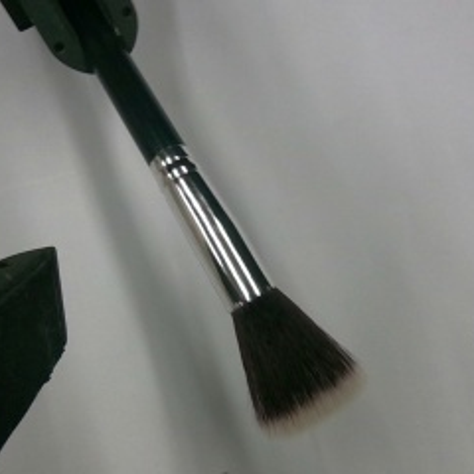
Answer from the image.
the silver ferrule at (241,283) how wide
1.1 cm
